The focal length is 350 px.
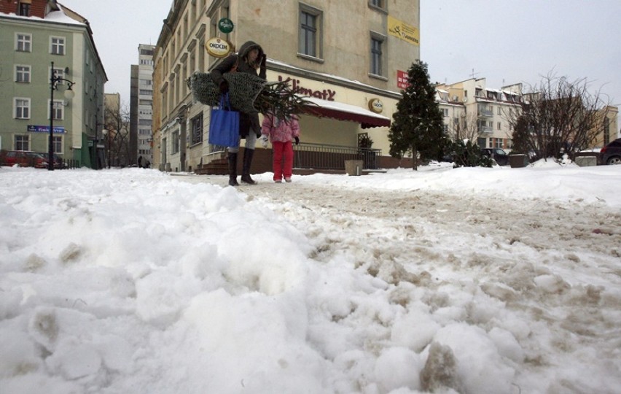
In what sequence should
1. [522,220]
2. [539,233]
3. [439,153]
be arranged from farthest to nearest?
[439,153], [522,220], [539,233]

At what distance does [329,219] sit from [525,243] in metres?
1.21

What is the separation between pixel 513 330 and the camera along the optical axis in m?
1.03

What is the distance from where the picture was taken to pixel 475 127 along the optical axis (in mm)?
34781

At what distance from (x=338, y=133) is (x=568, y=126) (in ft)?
27.4

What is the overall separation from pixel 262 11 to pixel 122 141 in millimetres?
34438

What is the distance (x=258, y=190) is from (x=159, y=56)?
1192 inches

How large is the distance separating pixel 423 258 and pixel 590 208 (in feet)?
8.74

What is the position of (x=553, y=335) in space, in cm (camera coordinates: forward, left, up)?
(102, -70, -40)

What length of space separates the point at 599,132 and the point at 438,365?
1373 cm

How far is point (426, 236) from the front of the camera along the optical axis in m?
2.17

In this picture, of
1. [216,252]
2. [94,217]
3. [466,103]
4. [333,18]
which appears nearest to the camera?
[216,252]

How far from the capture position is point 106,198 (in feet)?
10.3

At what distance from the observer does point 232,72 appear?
5031 millimetres

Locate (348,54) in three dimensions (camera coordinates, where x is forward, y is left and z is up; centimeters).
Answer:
(1577, -167, 633)

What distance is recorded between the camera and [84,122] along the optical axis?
29375 mm

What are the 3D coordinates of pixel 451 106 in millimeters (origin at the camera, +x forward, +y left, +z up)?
(52031, -20683, 13308)

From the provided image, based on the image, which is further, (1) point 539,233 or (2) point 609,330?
(1) point 539,233

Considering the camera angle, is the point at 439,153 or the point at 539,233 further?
the point at 439,153

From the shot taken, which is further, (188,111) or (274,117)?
(188,111)

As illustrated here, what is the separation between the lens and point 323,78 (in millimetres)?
14586

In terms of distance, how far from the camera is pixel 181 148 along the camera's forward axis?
20.8 meters

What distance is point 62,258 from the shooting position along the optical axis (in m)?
1.43
